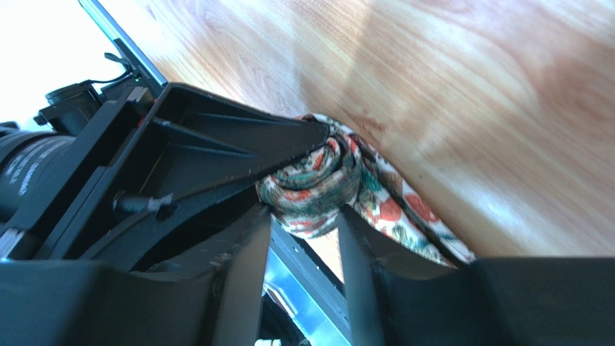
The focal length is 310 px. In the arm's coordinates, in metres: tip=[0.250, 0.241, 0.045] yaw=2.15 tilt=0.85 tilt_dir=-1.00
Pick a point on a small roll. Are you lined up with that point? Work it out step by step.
Small roll: at (312, 181)
Spot straight below the gripper: (352, 169)
Error right in the picture ≈ 0.000 m
Error up in the picture ≈ 0.014 m (measured in the arm's xy plane; from this camera angle, the point appears below the landing spot)
Picture right, in the arm's axes = (cos(yaw), sin(yaw)) = (cos(2.15), sin(2.15)) = (-0.547, 0.837)
Picture up, in the arm's axes = (-sin(yaw), cos(yaw)) = (-0.837, -0.547)
Move = error right * picture right + error up * picture up = 0.000 * (-0.547, 0.837) + 0.014 * (-0.837, -0.547) = (-0.012, -0.008) m
Goal = tip + move = (0.250, 0.241) + (-0.012, -0.008) = (0.238, 0.233) m
Length of the move = sqrt((-0.012)^2 + (-0.008)^2) = 0.014 m
Lined up (within 0.02 m)? 0.014 < 0.02, so yes
